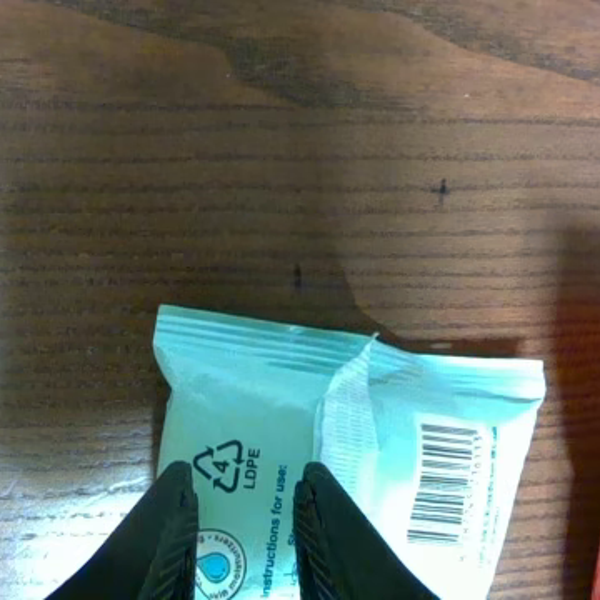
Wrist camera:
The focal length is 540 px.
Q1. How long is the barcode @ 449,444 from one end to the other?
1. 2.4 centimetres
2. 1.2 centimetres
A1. 1.

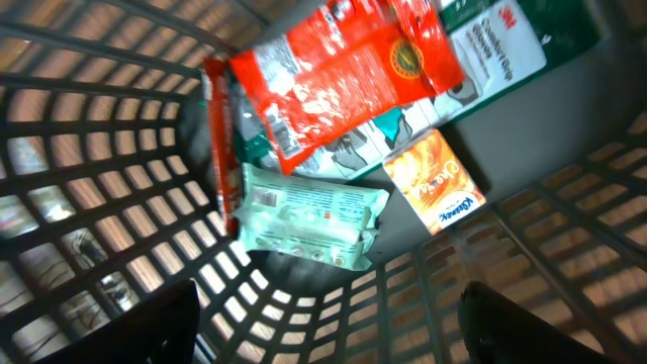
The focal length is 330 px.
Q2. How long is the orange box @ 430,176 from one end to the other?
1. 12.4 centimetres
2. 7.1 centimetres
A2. 2.

